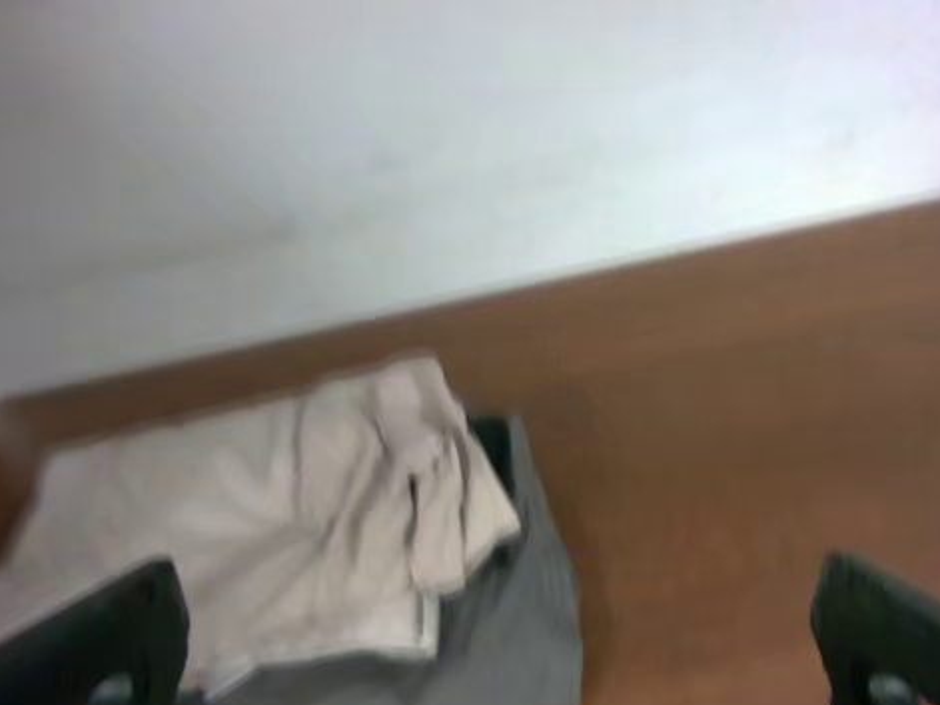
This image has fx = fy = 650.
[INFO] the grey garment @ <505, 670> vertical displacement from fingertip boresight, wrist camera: down by 25.5cm
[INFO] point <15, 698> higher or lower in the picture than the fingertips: lower
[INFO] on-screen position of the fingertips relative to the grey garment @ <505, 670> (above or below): above
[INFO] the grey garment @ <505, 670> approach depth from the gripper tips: 18.8cm
